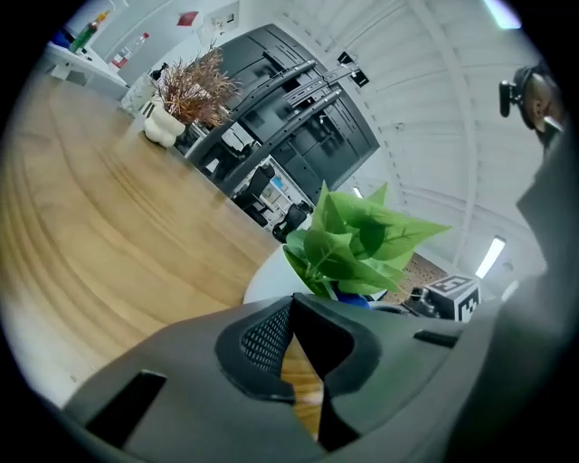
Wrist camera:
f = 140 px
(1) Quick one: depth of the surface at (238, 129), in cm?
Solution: 120.6 centimetres
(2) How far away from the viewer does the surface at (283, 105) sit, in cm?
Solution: 54.6 centimetres
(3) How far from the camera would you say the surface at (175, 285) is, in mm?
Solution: 97 millimetres
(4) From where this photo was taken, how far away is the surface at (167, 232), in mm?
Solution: 128 millimetres
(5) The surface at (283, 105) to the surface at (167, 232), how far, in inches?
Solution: 30.2 inches
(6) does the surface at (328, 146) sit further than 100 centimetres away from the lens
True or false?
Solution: false
